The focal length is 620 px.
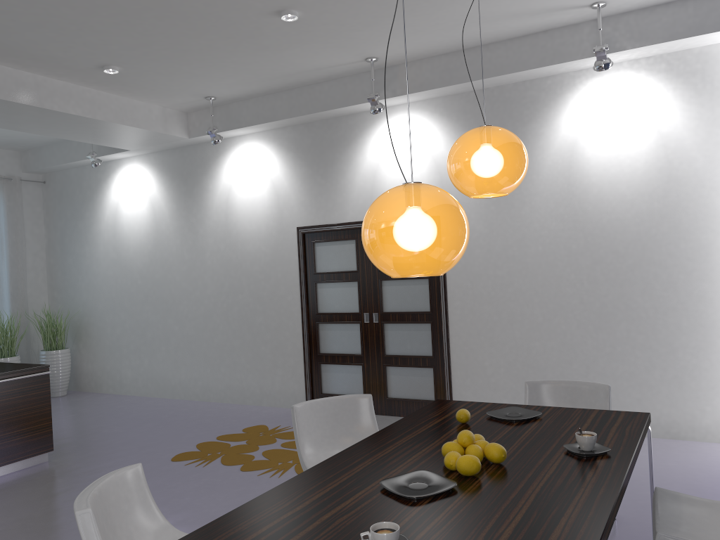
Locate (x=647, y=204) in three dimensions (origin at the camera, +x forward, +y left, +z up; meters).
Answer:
(5.24, -2.42, 0.55)

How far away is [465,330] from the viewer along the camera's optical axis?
607 cm

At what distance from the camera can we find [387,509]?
6.60ft

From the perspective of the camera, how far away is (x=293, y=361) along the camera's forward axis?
710cm

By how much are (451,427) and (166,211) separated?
237 inches

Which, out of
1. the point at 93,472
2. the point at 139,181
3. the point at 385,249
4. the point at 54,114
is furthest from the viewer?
the point at 139,181

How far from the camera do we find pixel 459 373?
6.11 meters

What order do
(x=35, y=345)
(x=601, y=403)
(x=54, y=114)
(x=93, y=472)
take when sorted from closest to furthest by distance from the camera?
(x=601, y=403) < (x=93, y=472) < (x=54, y=114) < (x=35, y=345)

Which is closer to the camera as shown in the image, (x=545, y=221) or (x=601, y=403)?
(x=601, y=403)

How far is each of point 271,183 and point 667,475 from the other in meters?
4.90

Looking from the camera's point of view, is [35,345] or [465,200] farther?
[35,345]

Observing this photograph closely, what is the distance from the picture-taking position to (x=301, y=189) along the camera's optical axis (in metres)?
6.97

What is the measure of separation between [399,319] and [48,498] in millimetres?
3479

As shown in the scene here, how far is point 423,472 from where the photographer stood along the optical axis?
90.4 inches

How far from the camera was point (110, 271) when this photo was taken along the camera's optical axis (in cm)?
858

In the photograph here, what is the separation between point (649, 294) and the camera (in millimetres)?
5255

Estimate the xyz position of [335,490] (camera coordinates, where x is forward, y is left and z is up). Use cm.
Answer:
(221, 9, -78)

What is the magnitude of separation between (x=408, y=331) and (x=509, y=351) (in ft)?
3.52

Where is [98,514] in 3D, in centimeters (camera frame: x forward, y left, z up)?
(221, 93, -87)

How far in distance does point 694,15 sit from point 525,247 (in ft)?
7.38

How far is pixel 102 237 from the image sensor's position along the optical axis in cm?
865

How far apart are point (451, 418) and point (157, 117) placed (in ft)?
17.4

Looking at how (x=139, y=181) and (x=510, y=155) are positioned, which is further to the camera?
(x=139, y=181)
